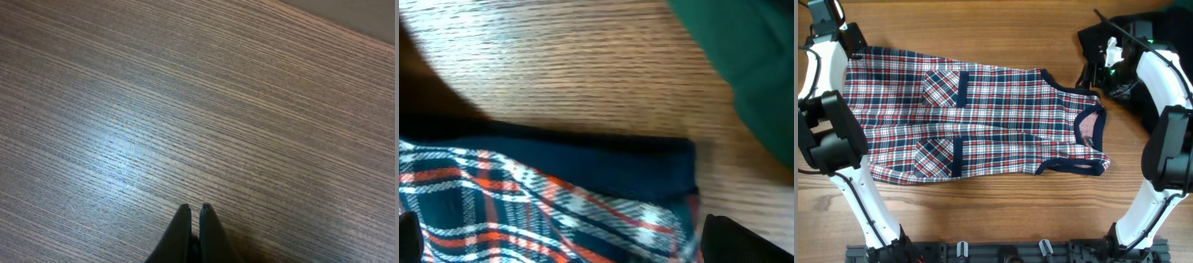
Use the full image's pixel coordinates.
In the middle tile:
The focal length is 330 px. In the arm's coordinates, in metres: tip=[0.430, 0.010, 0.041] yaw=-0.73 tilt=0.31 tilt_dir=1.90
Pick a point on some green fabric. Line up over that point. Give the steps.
Green fabric: at (778, 79)
Where the gripper would land: (592, 179)
Error right in the picture ≈ 0.057 m
Error up in the picture ≈ 0.041 m
Picture right, in the arm's axes = (cos(yaw), sin(yaw)) = (cos(-0.73), sin(-0.73)) = (0.745, -0.667)
Picture up, in the arm's axes = (-sin(yaw), cos(yaw)) = (0.667, 0.745)
Move = error right * picture right + error up * picture up = 0.057 * (0.745, -0.667) + 0.041 * (0.667, 0.745) = (0.070, -0.007) m
Goal = tip + move = (0.430, 0.010) + (0.070, -0.007) = (0.500, 0.003) m
Length of the move = sqrt(0.070^2 + (-0.007)^2) = 0.070 m
Lined up before moving (within 0.02 m)? 0.070 >= 0.02, so no
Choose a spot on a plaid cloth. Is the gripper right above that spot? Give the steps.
Plaid cloth: at (501, 192)
Where the gripper would land: (592, 179)
Error right in the picture ≈ -0.044 m
Error up in the picture ≈ -0.019 m
Picture right, in the arm's axes = (cos(yaw), sin(yaw)) = (cos(-0.73), sin(-0.73)) = (0.745, -0.667)
Picture up, in the arm's axes = (-sin(yaw), cos(yaw)) = (0.667, 0.745)
Move = error right * picture right + error up * picture up = -0.044 * (0.745, -0.667) + (-0.019) * (0.667, 0.745) = (-0.045, 0.015) m
Goal = tip + move = (0.430, 0.010) + (-0.045, 0.015) = (0.385, 0.025) m
Length of the move = sqrt((-0.045)^2 + 0.015^2) = 0.047 m
Lined up (within 0.02 m)? 0.047 >= 0.02, so no
